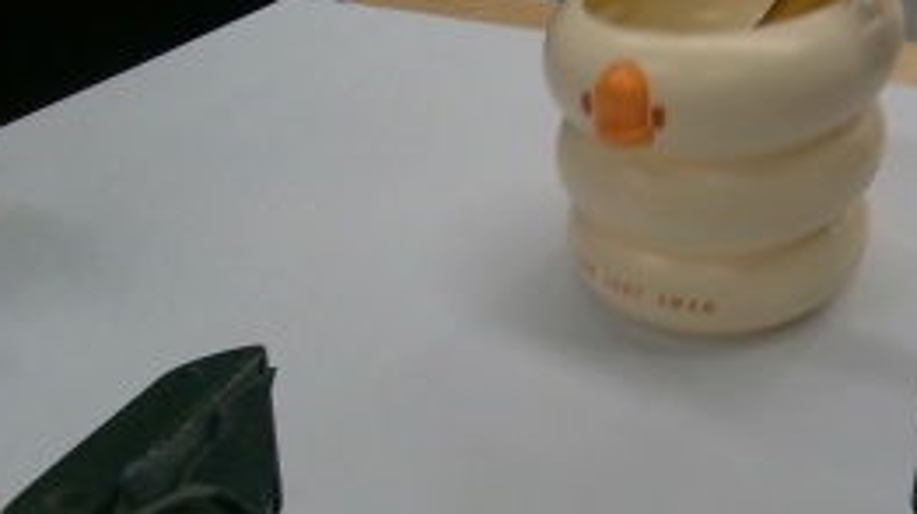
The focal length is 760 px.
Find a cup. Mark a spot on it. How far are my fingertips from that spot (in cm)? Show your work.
Where the fingertips would meet: pixel (583, 393), depth ≈ 11.2 cm
Cup: pixel (722, 131), depth ≈ 19.6 cm
Forward = object depth - fingertip depth = 19.6 - 11.2 = 8.4 cm
Right of the fingertips ≈ 4.2 cm
Down from the fingertips ≈ -6.3 cm
Straight-line distance = sqrt(forward^2 + right^2 + down^2) = sqrt(8.4^2 + 4.2^2 + (-6.3)^2) = 11.3 cm
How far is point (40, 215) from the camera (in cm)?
39.7
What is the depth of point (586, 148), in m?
0.23
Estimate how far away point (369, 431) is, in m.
0.25
